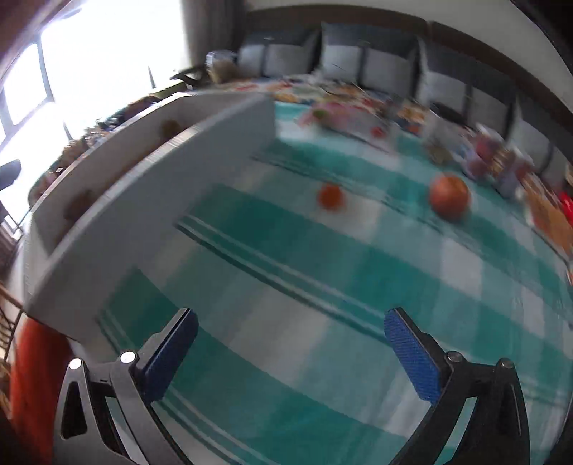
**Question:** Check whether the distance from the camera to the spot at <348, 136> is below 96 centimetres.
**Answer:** yes

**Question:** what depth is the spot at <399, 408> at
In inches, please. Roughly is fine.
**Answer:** It's about 5 inches away.

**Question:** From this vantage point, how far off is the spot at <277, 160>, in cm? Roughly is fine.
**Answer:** The depth is 35 centimetres.

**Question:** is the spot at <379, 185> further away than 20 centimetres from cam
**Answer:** yes

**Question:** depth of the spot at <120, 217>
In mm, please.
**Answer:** It's about 195 millimetres away.

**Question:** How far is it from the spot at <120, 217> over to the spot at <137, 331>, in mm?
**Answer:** My estimate is 129 millimetres.

